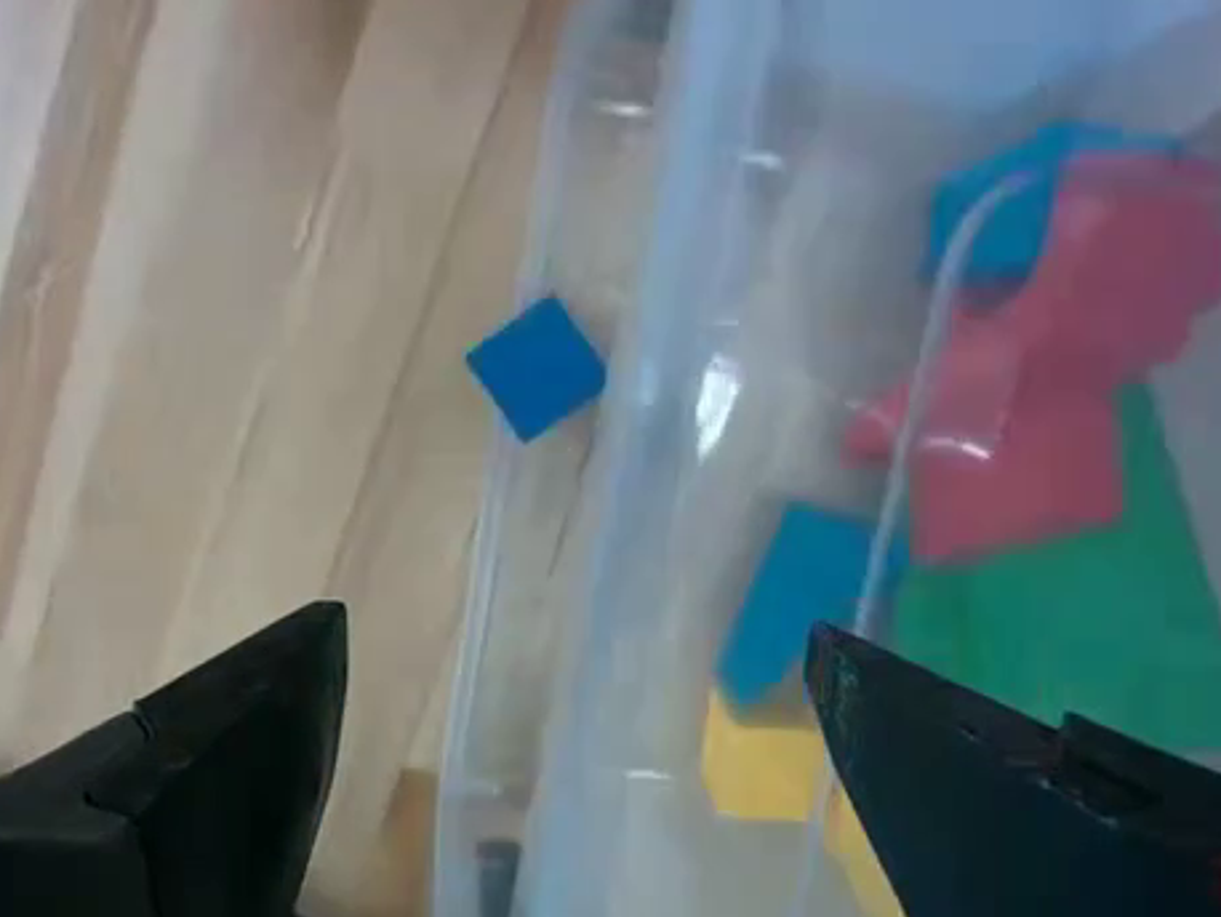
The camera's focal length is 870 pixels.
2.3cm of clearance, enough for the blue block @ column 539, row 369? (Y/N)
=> N.
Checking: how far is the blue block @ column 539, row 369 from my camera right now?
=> About 0.270m from the camera.
